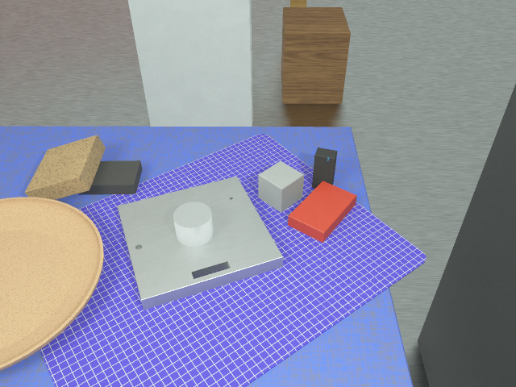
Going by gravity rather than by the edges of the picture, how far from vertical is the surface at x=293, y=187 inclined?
1 deg.
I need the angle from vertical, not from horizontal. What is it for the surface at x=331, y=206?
90 deg.
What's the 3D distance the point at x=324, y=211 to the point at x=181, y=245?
7.8 inches.
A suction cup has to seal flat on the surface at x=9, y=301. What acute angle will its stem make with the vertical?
0 deg.
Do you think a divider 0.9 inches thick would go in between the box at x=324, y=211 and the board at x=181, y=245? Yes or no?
Yes.
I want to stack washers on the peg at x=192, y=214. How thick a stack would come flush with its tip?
1.3 inches.
